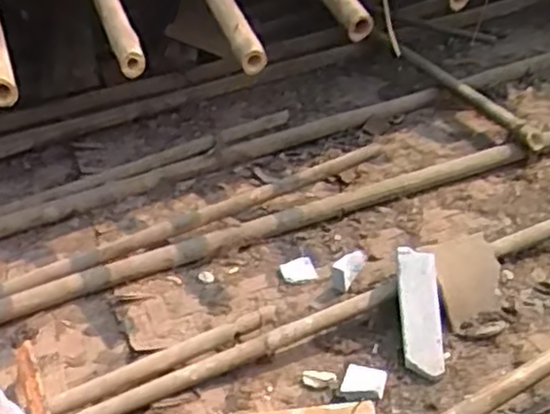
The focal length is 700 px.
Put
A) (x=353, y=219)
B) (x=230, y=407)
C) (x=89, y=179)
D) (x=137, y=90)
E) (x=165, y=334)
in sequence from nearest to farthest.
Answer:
(x=230, y=407) → (x=165, y=334) → (x=353, y=219) → (x=89, y=179) → (x=137, y=90)

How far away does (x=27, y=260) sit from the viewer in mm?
1847

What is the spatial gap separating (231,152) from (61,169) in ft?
1.88

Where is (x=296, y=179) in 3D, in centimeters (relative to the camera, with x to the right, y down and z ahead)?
(5.7, -7.2, 186.3)

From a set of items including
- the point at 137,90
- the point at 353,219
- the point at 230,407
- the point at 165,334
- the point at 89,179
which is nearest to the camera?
the point at 230,407

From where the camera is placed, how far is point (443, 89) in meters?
2.33

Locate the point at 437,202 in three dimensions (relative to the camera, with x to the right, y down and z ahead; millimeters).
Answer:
(425, -13, 1833)

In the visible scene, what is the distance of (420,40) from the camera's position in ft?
9.23

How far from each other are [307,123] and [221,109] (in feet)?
1.45

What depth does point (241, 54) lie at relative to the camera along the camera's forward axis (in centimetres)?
136.0

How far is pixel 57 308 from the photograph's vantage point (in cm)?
160.3

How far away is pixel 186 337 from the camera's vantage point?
150.3 cm

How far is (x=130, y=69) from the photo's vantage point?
51.38 inches

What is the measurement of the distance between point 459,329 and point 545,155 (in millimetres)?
735

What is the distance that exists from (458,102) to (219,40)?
3.007 ft

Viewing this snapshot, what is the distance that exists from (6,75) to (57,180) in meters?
1.00

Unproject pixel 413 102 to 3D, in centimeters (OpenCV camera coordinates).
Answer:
(44.8, -33.7, 227.8)

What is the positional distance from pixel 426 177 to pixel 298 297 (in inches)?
22.27

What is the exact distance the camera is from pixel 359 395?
1.36 m

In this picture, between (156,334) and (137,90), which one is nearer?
(156,334)

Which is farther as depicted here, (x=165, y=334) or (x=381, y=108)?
(x=381, y=108)

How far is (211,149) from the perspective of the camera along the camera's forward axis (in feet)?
6.77

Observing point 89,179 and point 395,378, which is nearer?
point 395,378
